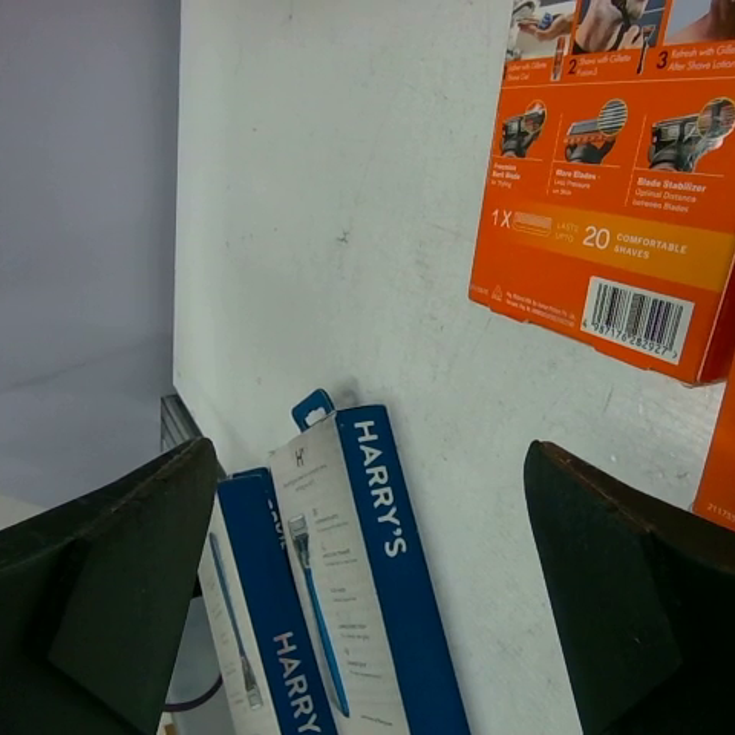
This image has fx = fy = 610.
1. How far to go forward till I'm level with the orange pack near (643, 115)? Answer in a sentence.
The orange pack near (643, 115) lies ahead of the gripper tips, along the gripper axis, by 8.1cm.
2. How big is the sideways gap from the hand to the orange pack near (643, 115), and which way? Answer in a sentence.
The horizontal offset in the image from the tool tip to the orange pack near (643, 115) is 8.0cm right.
